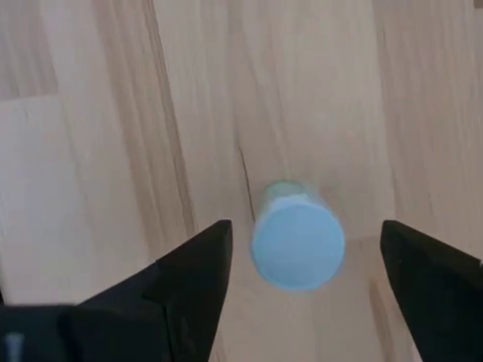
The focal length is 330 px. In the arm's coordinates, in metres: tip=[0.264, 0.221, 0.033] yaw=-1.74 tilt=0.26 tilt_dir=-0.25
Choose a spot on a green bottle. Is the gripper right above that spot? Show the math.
Green bottle: at (297, 236)
Going straight down, the gripper lands at: (313, 236)
Offset right in the picture ≈ -0.007 m
Offset up in the picture ≈ 0.005 m
Picture right, in the arm's axes = (cos(yaw), sin(yaw)) = (cos(-1.74), sin(-1.74)) = (-0.168, -0.986)
Picture up, in the arm's axes = (-sin(yaw), cos(yaw)) = (0.986, -0.168)
Move = offset right · picture right + offset up · picture up = -0.007 · (-0.168, -0.986) + 0.005 · (0.986, -0.168) = (0.006, 0.006) m
Target = tip + move = (0.264, 0.221) + (0.006, 0.006) = (0.270, 0.227) m
Distance to move = √(0.006² + 0.006²) = 0.008 m
Lined up (within 0.02 m)? 0.008 < 0.02, so yes
